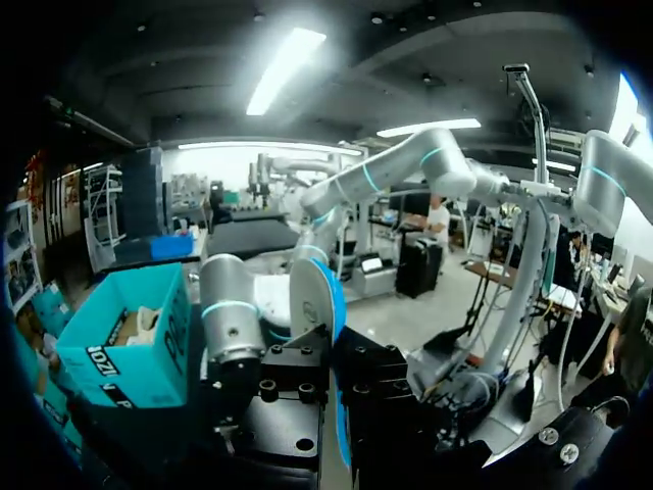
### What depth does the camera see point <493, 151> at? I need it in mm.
Maybe 4109 mm.

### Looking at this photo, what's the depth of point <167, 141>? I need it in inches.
Close to 124.6 in.

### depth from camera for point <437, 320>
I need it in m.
Roughly 1.816 m.

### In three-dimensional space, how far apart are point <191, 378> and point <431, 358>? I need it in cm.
Close to 106.0 cm.

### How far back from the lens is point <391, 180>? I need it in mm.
535 mm, roughly.

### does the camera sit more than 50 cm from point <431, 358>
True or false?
True.

